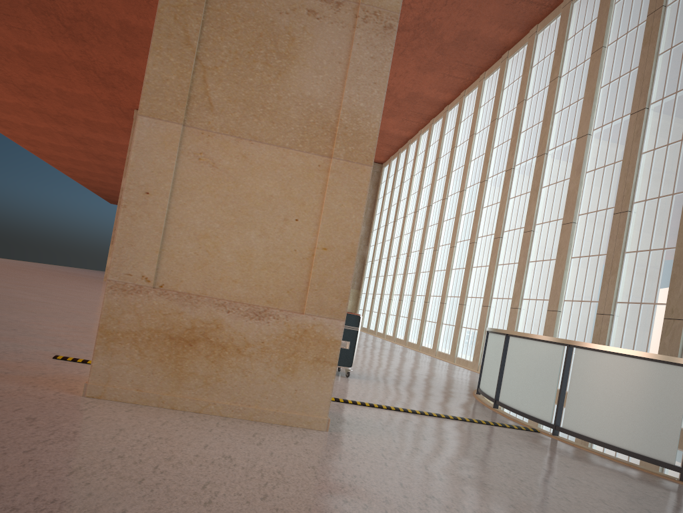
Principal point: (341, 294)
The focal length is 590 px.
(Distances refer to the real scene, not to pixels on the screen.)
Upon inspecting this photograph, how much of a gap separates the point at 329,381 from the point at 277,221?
218 centimetres

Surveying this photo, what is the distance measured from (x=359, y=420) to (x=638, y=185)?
15.4 meters

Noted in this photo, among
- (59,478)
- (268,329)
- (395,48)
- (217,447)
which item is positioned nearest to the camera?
(59,478)

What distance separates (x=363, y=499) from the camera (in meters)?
5.19

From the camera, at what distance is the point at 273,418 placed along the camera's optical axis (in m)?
7.57

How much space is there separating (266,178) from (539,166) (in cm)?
2184

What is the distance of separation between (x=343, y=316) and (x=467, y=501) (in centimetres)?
293

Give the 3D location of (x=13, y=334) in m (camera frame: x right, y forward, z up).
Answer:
(-6.27, 11.26, -0.76)

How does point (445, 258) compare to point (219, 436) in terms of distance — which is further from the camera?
point (445, 258)

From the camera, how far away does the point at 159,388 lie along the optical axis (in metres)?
7.37

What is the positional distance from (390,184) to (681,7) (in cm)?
3936

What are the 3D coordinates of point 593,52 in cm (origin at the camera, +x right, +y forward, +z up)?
(1013, 2374, 975)

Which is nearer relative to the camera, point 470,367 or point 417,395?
point 417,395

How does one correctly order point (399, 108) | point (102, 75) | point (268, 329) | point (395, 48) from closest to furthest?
point (268, 329) < point (395, 48) < point (399, 108) < point (102, 75)

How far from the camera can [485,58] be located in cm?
3441

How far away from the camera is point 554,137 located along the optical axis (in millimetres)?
26004

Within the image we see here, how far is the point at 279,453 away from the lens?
6.22 metres

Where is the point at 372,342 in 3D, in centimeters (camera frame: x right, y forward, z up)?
(172, 3276, -261)

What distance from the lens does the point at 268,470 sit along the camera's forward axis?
18.2 feet

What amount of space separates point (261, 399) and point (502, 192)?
25.3 metres

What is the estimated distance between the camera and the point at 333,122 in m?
7.72

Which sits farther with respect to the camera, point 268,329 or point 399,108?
point 399,108

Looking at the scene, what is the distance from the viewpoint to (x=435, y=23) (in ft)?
103
